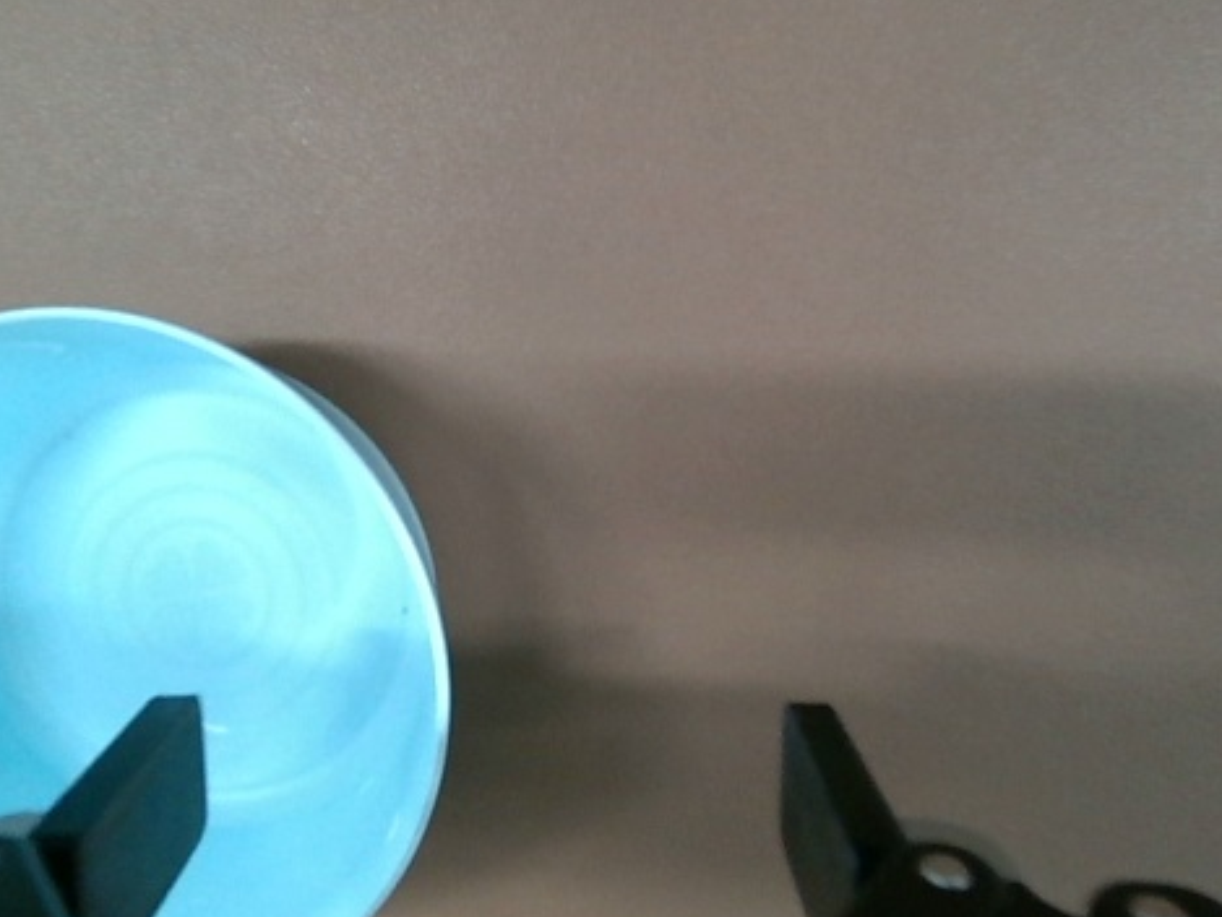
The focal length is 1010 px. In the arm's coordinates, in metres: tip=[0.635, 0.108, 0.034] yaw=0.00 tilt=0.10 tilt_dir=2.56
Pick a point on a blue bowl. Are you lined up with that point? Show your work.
Blue bowl: pixel (45, 590)
Going straight down, the gripper lands at: (531, 640)
Gap right in the picture ≈ -0.098 m
Gap up in the picture ≈ 0.012 m
Picture right, in the arm's axes = (cos(yaw), sin(yaw)) = (cos(0.00), sin(0.00)) = (1.000, 0.000)
Picture up, in the arm's axes = (-sin(yaw), cos(yaw)) = (0.000, 1.000)
Move = gap right × picture right + gap up × picture up = -0.098 × (1.000, 0.000) + 0.012 × (0.000, 1.000) = (-0.098, 0.012) m
Goal = tip + move = (0.635, 0.108) + (-0.098, 0.012) = (0.537, 0.120) m
Distance to move = √((-0.098)² + 0.012²) = 0.099 m
Lined up (within 0.02 m)? 0.099 ≥ 0.02, so no
